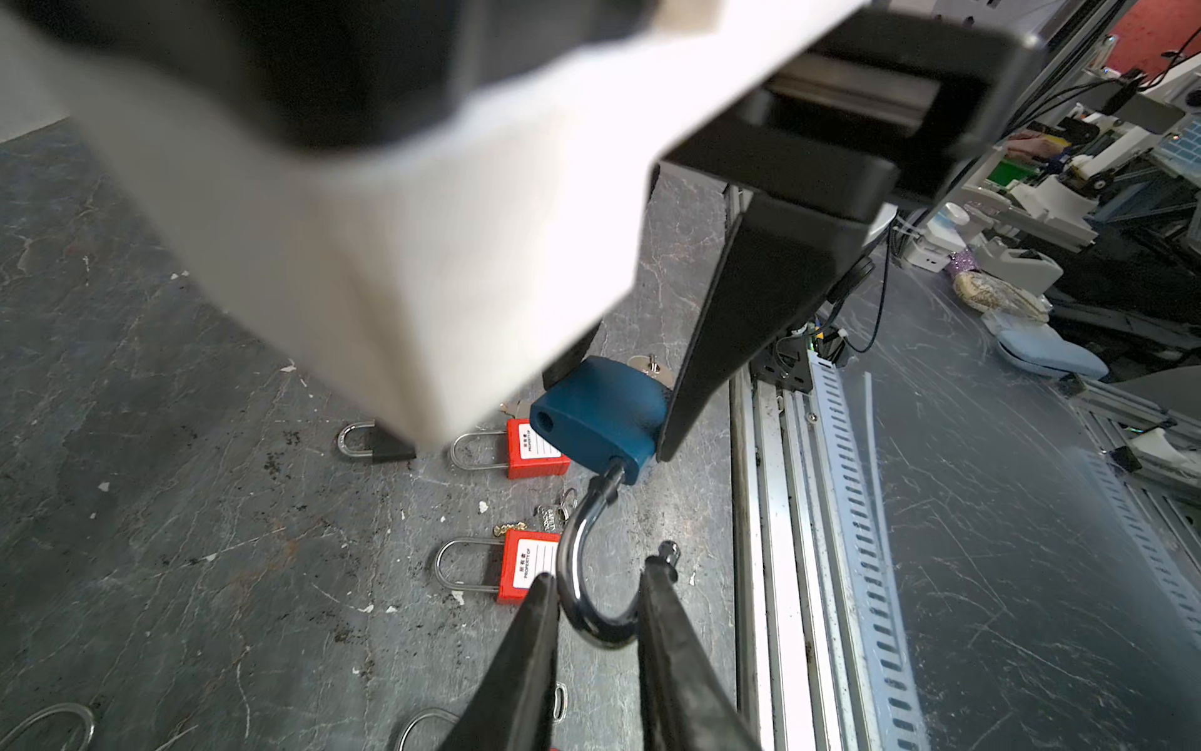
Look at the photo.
A tight bounding box around the black padlock at x=385, y=447 must grow to also include the blue padlock at x=602, y=413. Which side edge has to be pushed outward, the left or right one? Answer: right
After img = np.flipud(img), which side of the black padlock at x=385, y=447 is the blue padlock at x=602, y=413 on, left or right? Answer: right
